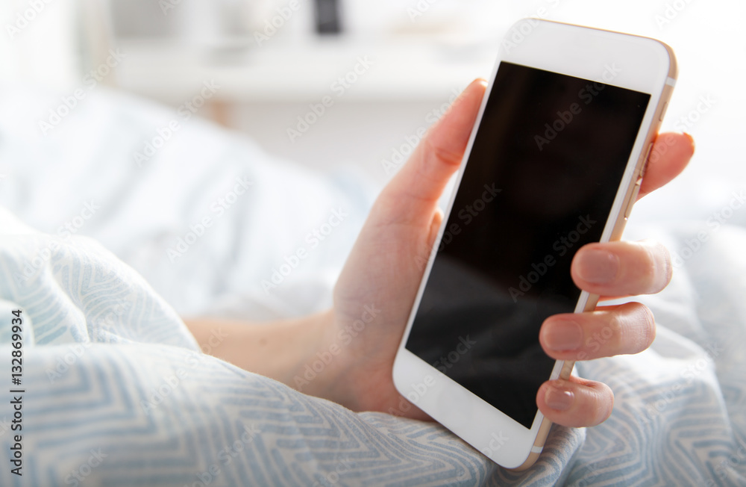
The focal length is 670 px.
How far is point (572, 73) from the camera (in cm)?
20.6
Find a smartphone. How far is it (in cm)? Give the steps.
Position in the image: (527, 224)
Edge pixels: (453, 429), (598, 30)
Size in pixels = sqrt((598 - 453)^2 + (429 - 30)^2) = 425 px
Real size: about 13.2 cm
Distance from the camera = focal length * real size / size in pixels = 670 * 13.2 / 425 = 20.8 cm
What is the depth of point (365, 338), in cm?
24.5
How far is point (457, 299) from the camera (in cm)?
22.3
